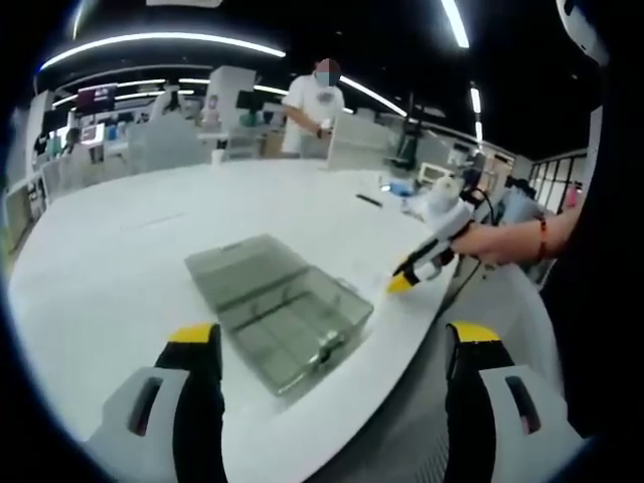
**Question:** How far off is the surface at [291, 232] from whoever took this picture?
**Answer:** 49.0 centimetres

**Question:** For this image, determine the depth of the surface at [356, 162].
**Answer:** 142.1 centimetres

**Question:** What's farther from the viewpoint: the surface at [340, 363] or the surface at [203, 153]?
**Answer:** The surface at [203, 153]

**Question:** Taking 600 centimetres as the threshold, is the surface at [208, 74] beyond it from the camera? Write 1 for yes and 0 for no.
**Answer:** 0

**Question:** Has the surface at [337, 340] got more than 10 centimetres of space between it and the camera? Write 1 for yes and 0 for no.
**Answer:** 1

**Question:** Checking: how far is the surface at [465, 358] from my camera right now?
**Answer:** 6.2 centimetres

